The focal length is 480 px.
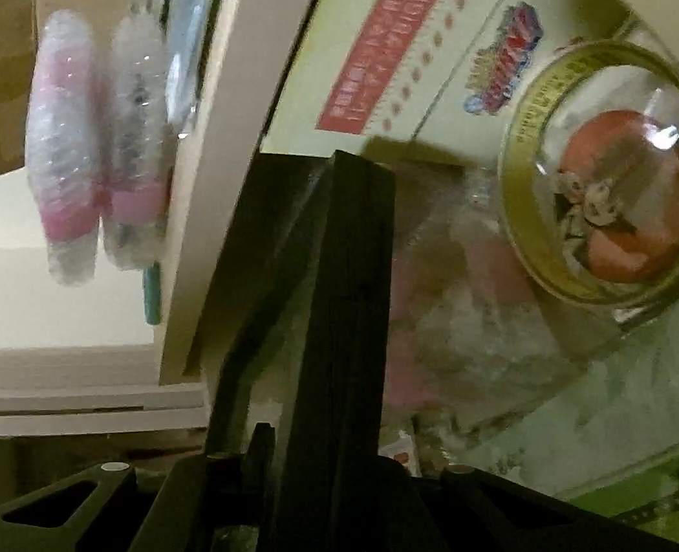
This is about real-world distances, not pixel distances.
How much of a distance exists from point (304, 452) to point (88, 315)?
76.0 centimetres

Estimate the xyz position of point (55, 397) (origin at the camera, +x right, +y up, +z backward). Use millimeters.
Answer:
(-439, -184, -639)

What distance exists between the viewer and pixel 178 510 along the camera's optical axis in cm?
6.6

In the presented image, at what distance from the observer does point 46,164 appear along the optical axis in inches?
5.92

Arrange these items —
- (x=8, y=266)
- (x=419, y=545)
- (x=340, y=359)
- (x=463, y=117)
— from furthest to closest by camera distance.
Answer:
(x=8, y=266) > (x=463, y=117) > (x=340, y=359) > (x=419, y=545)

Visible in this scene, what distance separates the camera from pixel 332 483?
76 mm

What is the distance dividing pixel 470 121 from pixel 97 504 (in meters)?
0.14

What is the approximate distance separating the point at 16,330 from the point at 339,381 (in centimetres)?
77.6

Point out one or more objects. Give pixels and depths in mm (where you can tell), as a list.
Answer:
- cream box (413, 23): 104 mm
- round gold-rimmed tin (614, 172)

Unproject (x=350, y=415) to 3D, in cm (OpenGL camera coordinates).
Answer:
(0.2, -2.4, -8.0)

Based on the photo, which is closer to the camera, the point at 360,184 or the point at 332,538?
the point at 332,538

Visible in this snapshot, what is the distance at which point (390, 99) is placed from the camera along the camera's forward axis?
12.7cm

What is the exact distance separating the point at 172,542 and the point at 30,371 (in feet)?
2.44

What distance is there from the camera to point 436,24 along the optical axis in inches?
4.14

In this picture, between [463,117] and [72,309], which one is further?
[72,309]

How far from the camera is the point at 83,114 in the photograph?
144 mm

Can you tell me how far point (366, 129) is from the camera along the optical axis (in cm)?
13.5

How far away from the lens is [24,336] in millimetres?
655
